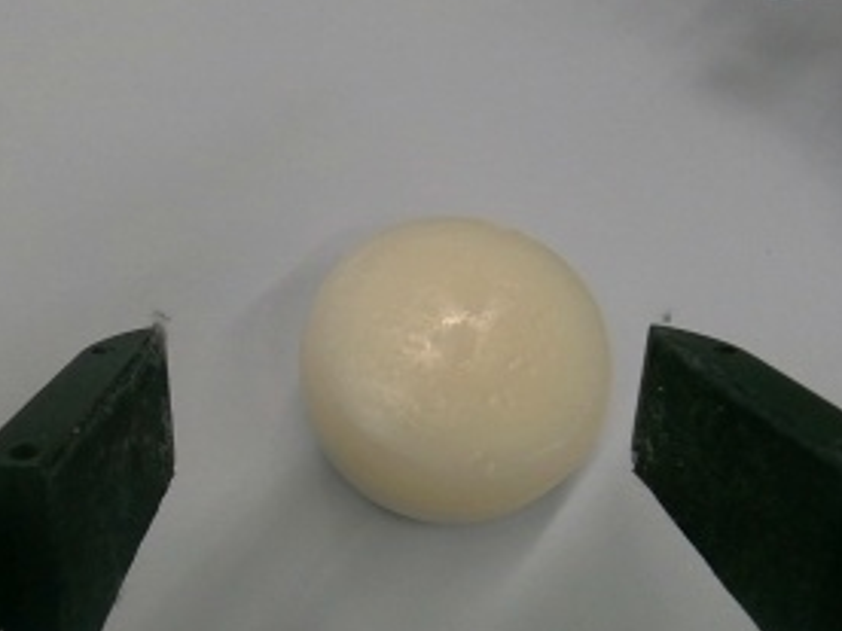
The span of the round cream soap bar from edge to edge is 6 cm.
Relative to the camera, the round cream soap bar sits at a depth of 13 cm.
